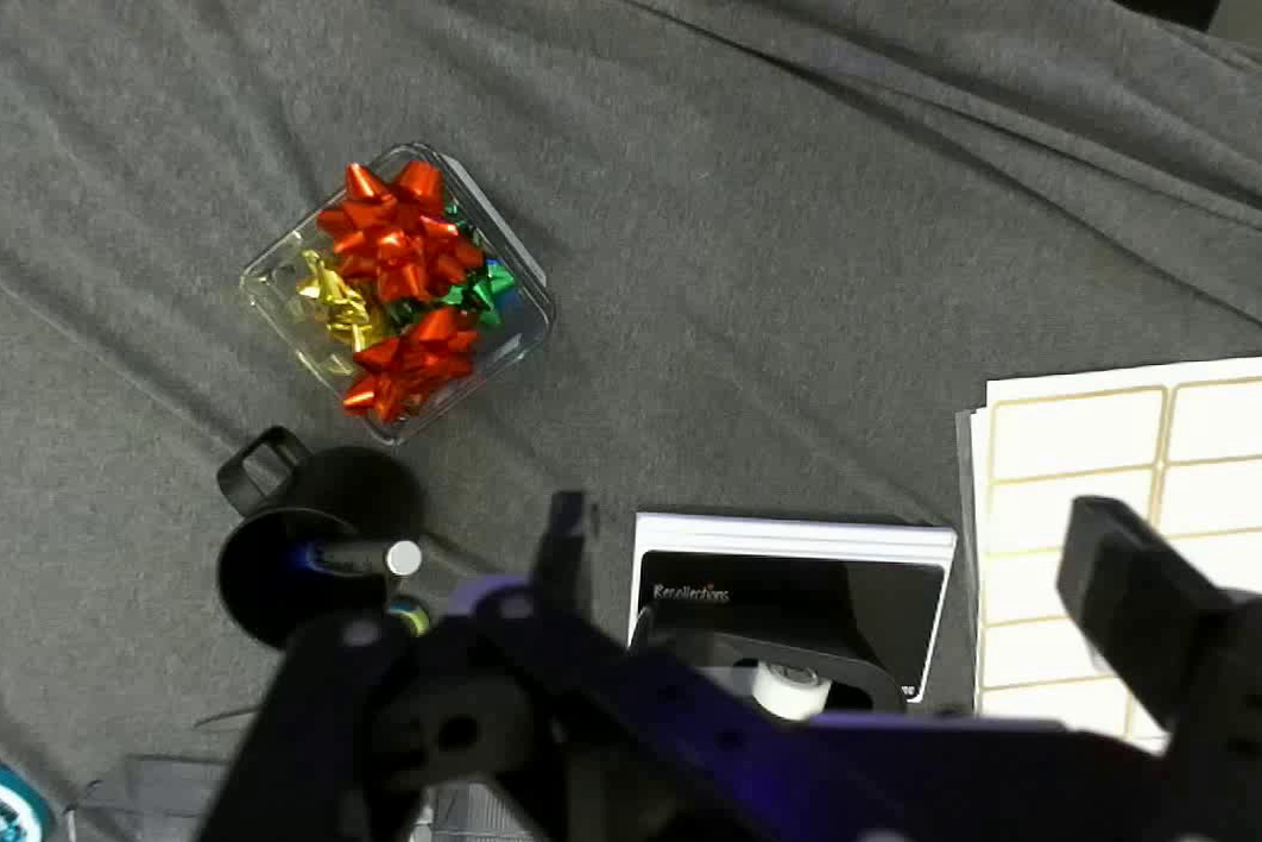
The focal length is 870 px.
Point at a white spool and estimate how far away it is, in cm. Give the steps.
Pixel: (789, 691)
Edges: (754, 686), (826, 699)
Size in the image = √((826 − 754)² + (699 − 686)²) = 73 px
Actual size ≈ 4.2 cm
Distance from the camera = focal length × actual size / size in the image = 870 × 4.2 / 73 = 50.1 cm
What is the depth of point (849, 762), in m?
0.08
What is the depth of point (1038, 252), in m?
0.48
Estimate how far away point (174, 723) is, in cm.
57.8
